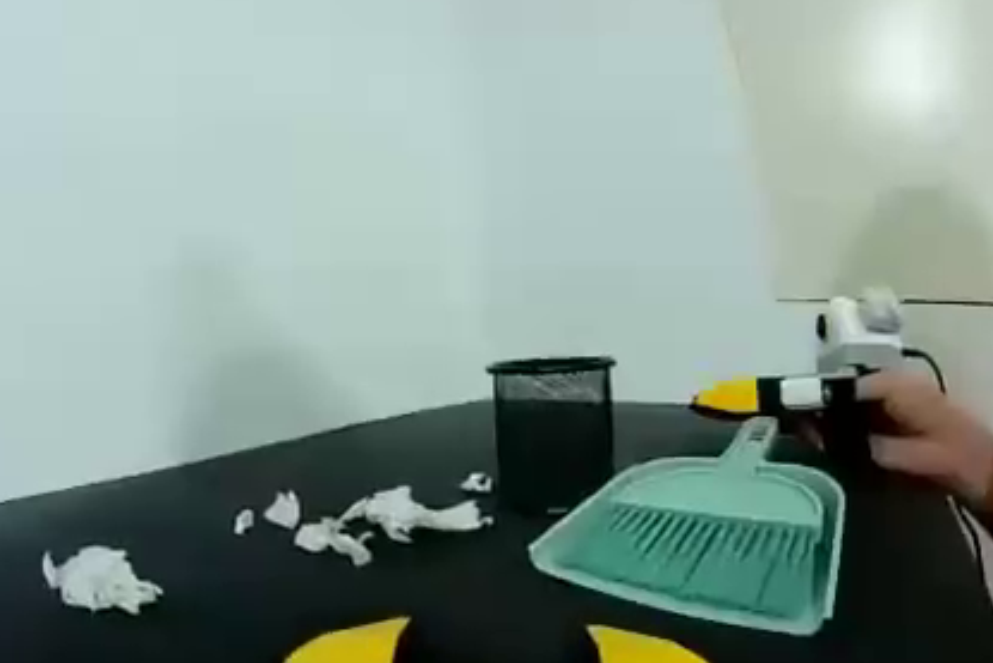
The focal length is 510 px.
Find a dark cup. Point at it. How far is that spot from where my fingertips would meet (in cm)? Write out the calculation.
Where the fingertips would meet: at (487, 585), depth ≈ 12.4 cm
Dark cup: at (549, 398), depth ≈ 31.9 cm
Forward = object depth - fingertip depth = 31.9 - 12.4 = 19.5 cm
Right of the fingertips ≈ 3.5 cm
Down from the fingertips ≈ -4.5 cm
Distance = sqrt(forward^2 + right^2 + down^2) = sqrt(19.5^2 + 3.5^2 + (-4.5)^2) = 20.3 cm
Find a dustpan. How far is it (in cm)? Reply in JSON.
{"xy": [795, 609], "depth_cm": 16.5}
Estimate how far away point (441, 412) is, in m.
0.778
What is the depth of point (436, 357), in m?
0.854
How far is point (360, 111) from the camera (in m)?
0.682
